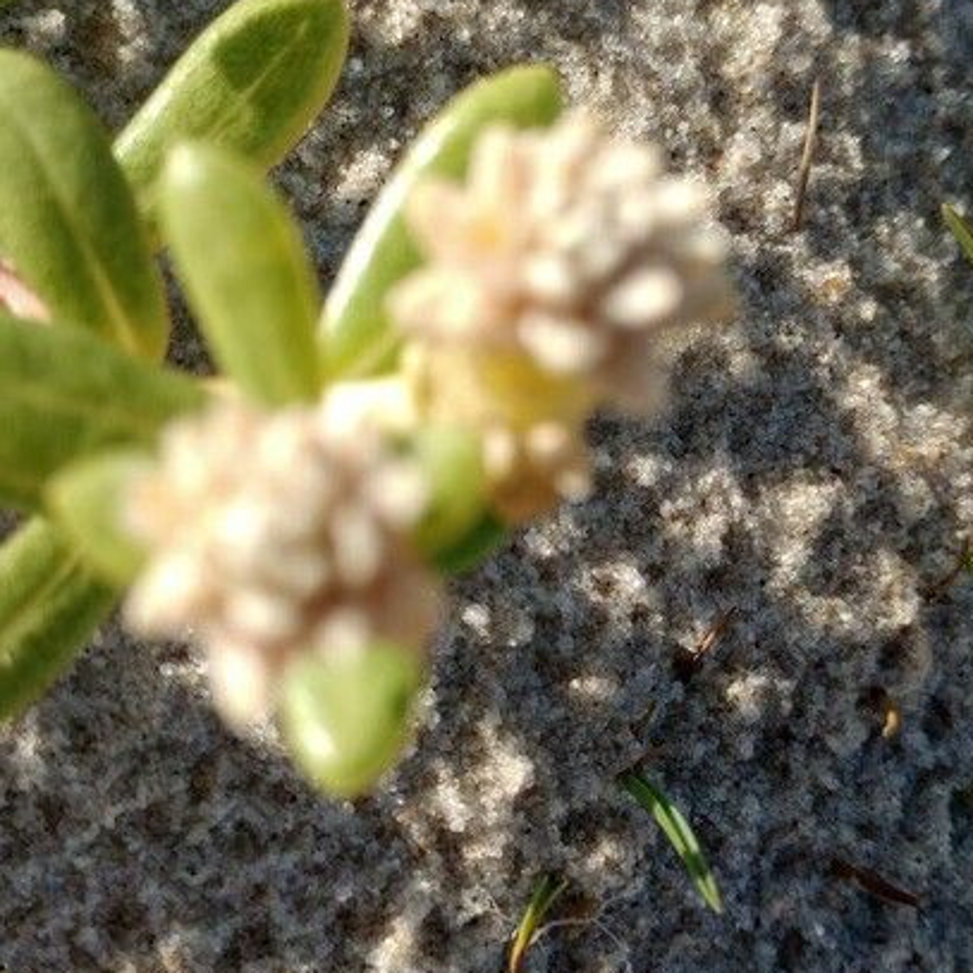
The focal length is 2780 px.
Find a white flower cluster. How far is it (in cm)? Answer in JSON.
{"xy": [553, 297], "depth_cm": 16.3}
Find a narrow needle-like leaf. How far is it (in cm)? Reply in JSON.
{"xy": [675, 833], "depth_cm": 25.4}
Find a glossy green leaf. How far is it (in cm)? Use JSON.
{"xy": [13, 395], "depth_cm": 17.7}
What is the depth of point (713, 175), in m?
0.266
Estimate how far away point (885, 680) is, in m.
0.266
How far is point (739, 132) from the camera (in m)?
0.268
